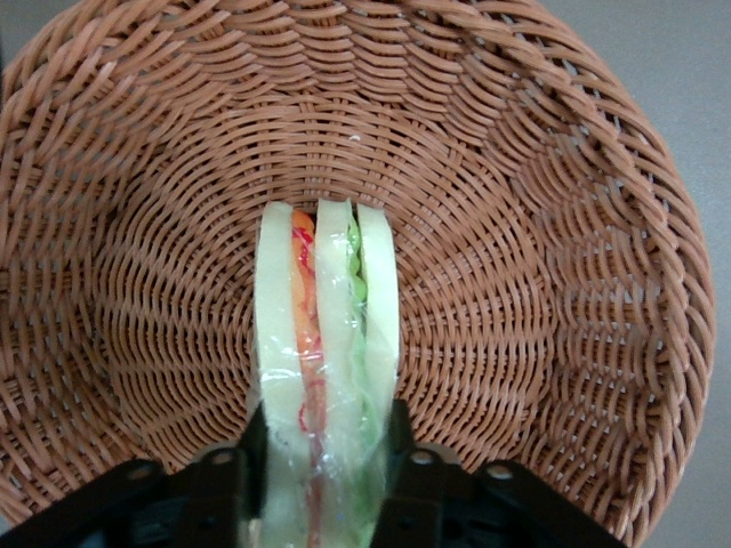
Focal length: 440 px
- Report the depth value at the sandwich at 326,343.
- around 14.1 cm
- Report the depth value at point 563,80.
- around 13.7 cm
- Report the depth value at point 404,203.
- around 18.9 cm
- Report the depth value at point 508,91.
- around 15.2 cm
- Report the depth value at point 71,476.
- around 20.3 cm
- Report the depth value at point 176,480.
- around 11.3 cm
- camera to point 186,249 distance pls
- around 20.0 cm
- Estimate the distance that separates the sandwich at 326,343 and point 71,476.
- around 15.6 cm
